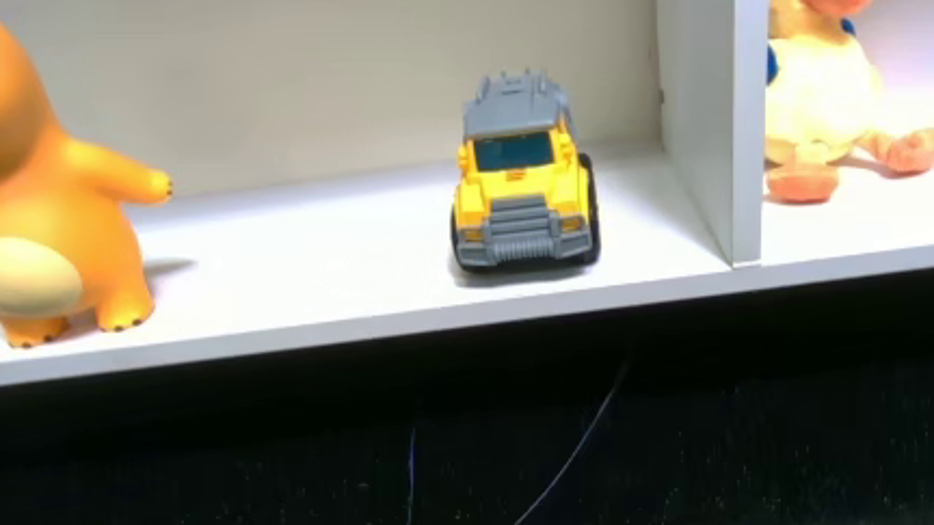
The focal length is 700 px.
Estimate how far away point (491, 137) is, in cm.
28.5
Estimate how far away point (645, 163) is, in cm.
41.4
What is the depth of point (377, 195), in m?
0.42
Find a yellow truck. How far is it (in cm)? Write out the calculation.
Location: (524, 219)
Edges: (515, 77), (526, 262)
Apparent size = sqrt((526 - 515)**2 + (262 - 77)**2) = 185 px
True size ~ 8.2 cm
Distance from the camera = focal length * true size / apparent size = 700 * 8.2 / 185 = 31.0 cm
